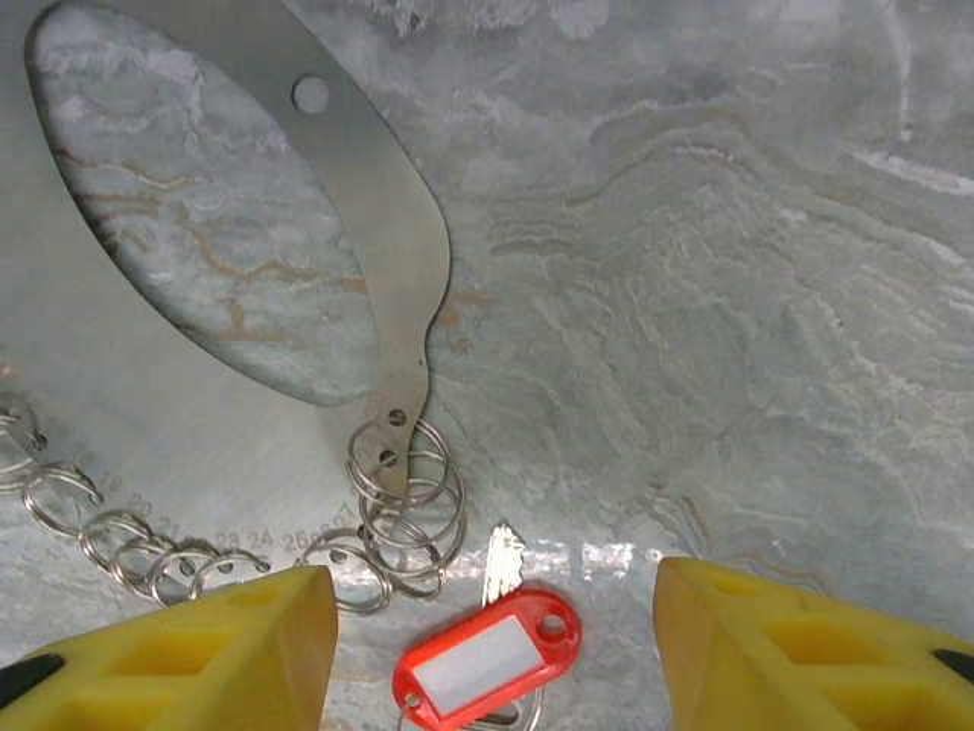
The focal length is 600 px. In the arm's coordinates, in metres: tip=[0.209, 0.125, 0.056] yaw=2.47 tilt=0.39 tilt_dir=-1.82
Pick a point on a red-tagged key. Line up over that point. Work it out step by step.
Red-tagged key: at (487, 664)
Where the gripper would land: (526, 503)
Error right in the picture ≈ -0.010 m
Error up in the picture ≈ -0.042 m
Picture right, in the arm's axes = (cos(yaw), sin(yaw)) = (cos(2.47), sin(2.47)) = (-0.783, 0.622)
Picture up, in the arm's axes = (-sin(yaw), cos(yaw)) = (-0.622, -0.783)
Move = error right * picture right + error up * picture up = -0.010 * (-0.783, 0.622) + (-0.042) * (-0.622, -0.783) = (0.034, 0.027) m
Target = tip + move = (0.209, 0.125) + (0.034, 0.027) = (0.243, 0.152) m
Distance to move = sqrt(0.034^2 + 0.027^2) = 0.043 m
Lined up already (within 0.02 m)? 0.043 >= 0.02, so no
